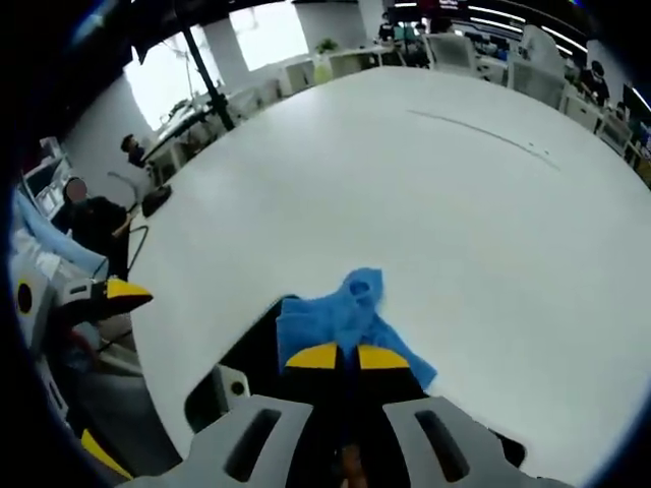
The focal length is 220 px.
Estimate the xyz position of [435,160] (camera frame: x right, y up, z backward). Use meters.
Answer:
(0.124, 0.109, -0.228)

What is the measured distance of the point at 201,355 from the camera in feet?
0.485

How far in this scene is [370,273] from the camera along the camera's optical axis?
136mm

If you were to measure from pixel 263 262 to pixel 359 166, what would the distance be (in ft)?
0.519

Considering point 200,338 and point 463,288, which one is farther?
point 200,338

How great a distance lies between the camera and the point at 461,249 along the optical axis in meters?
0.156

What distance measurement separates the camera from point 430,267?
0.504 feet

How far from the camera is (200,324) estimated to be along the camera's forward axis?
166 mm

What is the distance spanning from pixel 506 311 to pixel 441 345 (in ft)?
0.193

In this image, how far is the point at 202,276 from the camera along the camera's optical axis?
20.1 centimetres

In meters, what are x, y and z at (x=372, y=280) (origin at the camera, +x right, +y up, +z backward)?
(0.023, -0.020, -0.131)

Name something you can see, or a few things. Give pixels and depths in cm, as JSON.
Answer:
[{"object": "cloth", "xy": [341, 315], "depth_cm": 11.6}]

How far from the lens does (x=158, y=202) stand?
35.3 cm

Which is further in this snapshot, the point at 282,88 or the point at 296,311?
the point at 282,88

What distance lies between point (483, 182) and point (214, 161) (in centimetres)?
49.6

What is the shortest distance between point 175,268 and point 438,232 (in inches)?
11.92

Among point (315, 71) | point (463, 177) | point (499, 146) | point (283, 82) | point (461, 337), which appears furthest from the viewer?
point (283, 82)

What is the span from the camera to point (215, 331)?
160 mm
